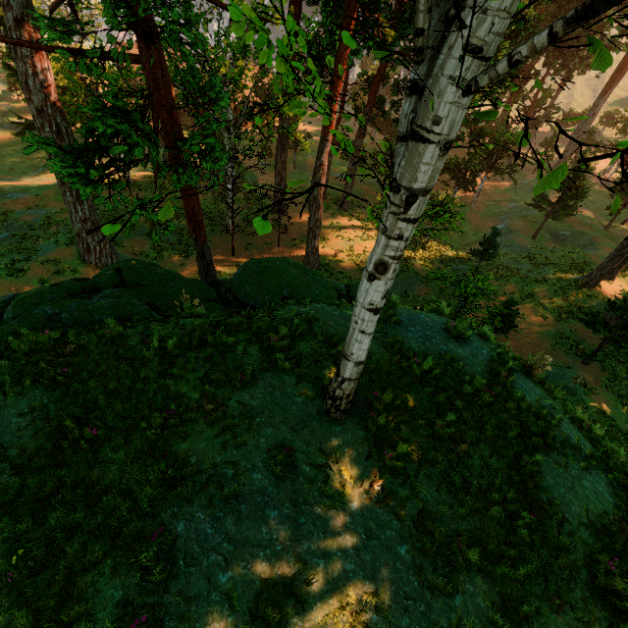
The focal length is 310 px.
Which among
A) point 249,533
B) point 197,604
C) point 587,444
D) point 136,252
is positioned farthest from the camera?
point 136,252

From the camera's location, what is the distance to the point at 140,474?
474 cm

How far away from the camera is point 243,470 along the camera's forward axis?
503 centimetres

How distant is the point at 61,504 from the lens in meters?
4.39

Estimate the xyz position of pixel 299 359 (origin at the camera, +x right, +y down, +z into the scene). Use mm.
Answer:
(-315, 1009, 6945)

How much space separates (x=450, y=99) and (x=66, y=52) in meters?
7.93

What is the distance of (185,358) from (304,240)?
21.9m

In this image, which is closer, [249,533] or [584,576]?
[249,533]

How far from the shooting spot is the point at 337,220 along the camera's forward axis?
3002 centimetres

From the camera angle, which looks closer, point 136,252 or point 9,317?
point 9,317

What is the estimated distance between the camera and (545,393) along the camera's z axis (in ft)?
27.5

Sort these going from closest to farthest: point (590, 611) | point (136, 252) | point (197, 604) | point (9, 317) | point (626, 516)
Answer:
point (197, 604) < point (590, 611) < point (626, 516) < point (9, 317) < point (136, 252)

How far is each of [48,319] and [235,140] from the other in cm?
1423

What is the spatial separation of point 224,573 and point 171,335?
14.7 feet

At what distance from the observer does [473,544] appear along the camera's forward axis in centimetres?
490

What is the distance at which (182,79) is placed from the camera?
24.9 feet

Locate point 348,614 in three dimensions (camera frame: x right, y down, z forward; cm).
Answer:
(46, 393, 411)

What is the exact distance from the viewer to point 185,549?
4.24 m

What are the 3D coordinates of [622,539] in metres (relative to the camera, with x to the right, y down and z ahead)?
(5.81, 4.24, 5.91)

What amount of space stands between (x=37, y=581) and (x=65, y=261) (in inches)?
825

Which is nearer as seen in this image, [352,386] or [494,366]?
[352,386]

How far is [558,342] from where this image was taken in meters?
20.1

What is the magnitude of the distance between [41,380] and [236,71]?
631 inches
